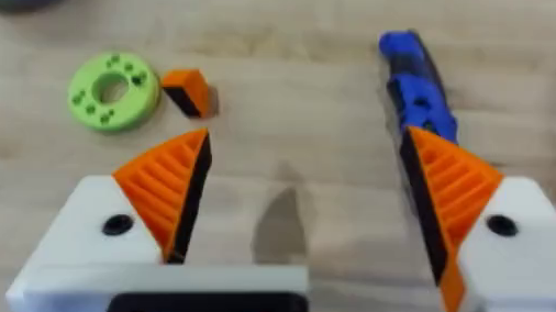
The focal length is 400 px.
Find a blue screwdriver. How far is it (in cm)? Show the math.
Pixel: (417, 89)
Edges: (391, 99), (440, 81)
Size in pixels = √((440 − 391)² + (99 − 81)²) = 52 px
True size ≈ 5.0 cm
Distance from the camera = focal length × true size / size in pixels = 400 × 5.0 / 52 = 38.5 cm
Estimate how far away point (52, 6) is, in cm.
47.9
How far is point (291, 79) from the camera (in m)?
0.440
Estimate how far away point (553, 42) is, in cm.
45.7
